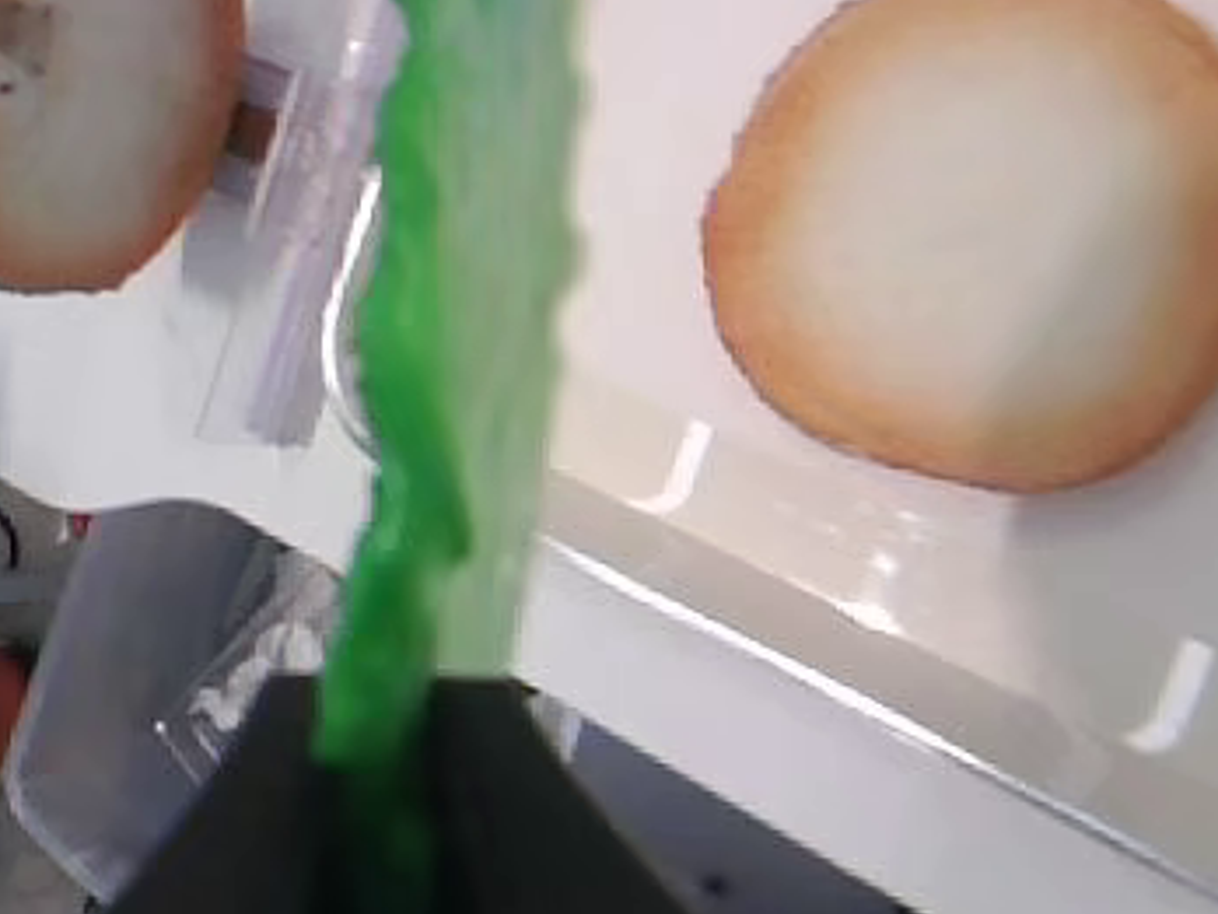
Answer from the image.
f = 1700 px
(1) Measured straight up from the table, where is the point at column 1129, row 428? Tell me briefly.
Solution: Its height is 19 mm.
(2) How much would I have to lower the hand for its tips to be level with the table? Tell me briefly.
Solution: The tips are 232 mm up.
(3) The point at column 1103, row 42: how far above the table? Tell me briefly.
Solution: Its height is 18 mm.
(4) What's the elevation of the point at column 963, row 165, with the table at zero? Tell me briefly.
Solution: It's 19 mm up.
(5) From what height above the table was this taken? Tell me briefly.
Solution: It's 335 mm up.
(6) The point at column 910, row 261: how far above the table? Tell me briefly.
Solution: Its height is 19 mm.
